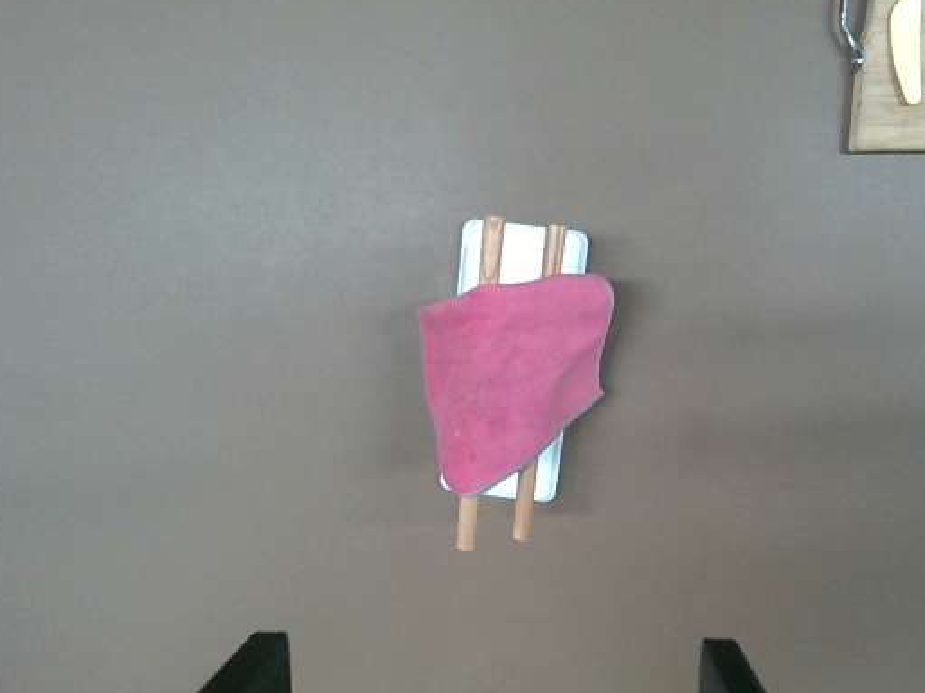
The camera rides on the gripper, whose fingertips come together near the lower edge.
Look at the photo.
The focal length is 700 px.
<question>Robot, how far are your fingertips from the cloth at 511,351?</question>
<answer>34.2 centimeters</answer>
